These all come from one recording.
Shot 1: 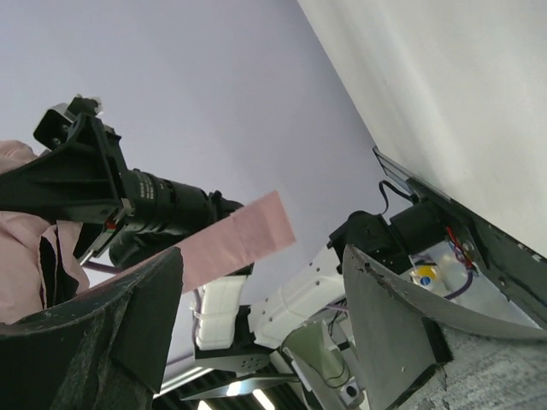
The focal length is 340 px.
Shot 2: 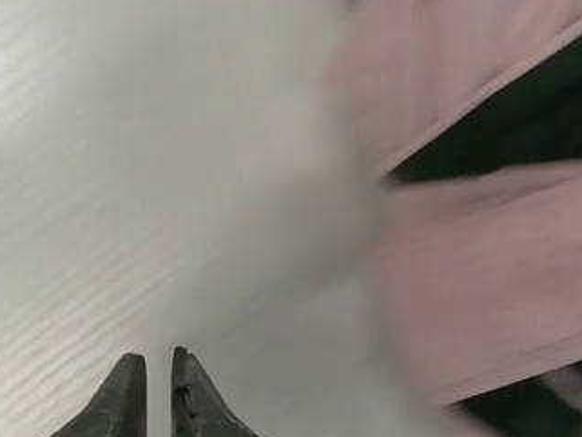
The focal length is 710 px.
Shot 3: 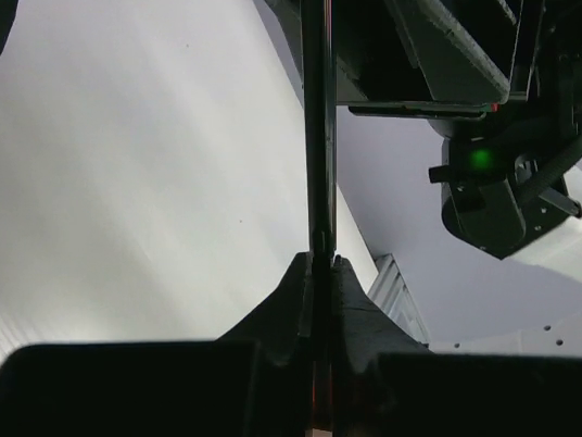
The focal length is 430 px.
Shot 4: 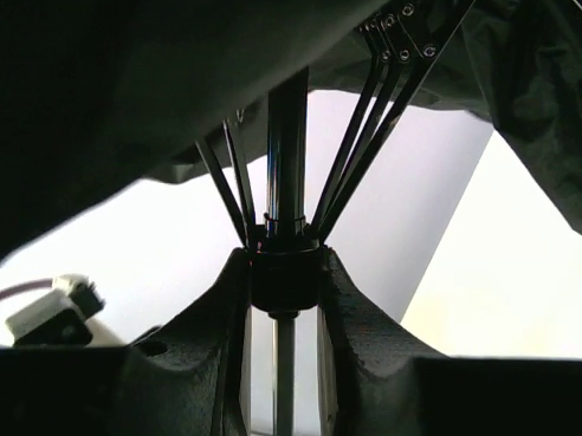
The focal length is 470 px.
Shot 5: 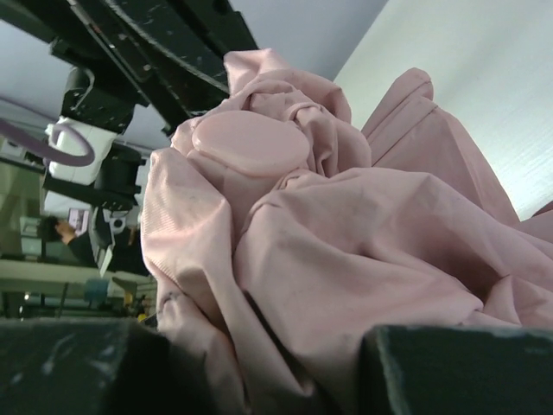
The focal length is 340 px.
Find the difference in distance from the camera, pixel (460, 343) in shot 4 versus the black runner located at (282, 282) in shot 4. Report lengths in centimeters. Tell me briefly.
47.1 cm.
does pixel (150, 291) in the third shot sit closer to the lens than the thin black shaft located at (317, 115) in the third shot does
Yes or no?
no
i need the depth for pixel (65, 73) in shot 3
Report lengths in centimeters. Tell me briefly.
Close to 39.2 cm.
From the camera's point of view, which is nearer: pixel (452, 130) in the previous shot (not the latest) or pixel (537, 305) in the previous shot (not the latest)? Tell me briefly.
Going with pixel (537, 305) in the previous shot (not the latest).
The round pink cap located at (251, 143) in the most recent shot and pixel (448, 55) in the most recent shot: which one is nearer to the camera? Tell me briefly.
The round pink cap located at (251, 143) in the most recent shot is closer.
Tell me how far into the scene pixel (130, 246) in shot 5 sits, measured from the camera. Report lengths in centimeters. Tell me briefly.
Roughly 69.6 cm from the viewpoint.
